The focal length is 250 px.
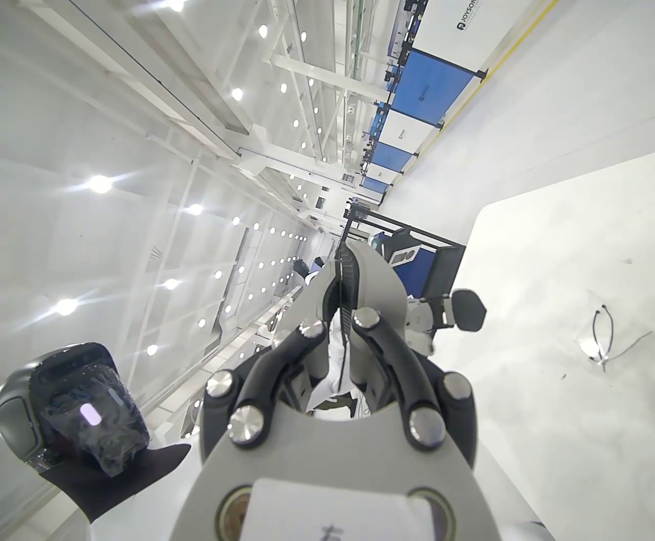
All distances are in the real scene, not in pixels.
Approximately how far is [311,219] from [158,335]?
13.963 ft

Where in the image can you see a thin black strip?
[341, 318]

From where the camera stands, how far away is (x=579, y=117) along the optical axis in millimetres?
1455

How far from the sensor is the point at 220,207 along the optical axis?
15.848 feet

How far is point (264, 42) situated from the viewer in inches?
161.43

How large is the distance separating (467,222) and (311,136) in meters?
5.403

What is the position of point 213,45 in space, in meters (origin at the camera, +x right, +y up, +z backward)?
(-1.773, 3.003, -3.177)

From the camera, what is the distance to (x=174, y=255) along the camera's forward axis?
13.399 feet

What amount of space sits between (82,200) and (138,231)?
2.767 ft

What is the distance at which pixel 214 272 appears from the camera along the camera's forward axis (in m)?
5.283

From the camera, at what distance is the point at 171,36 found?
8.406ft

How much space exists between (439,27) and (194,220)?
457.3 cm

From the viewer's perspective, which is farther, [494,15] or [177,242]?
[177,242]

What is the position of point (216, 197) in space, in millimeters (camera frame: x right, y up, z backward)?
(-2356, 1225, -4609)

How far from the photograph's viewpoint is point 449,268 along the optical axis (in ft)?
5.067

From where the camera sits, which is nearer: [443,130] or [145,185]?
[145,185]

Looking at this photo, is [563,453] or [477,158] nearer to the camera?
[563,453]

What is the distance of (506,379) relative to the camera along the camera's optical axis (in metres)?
0.510
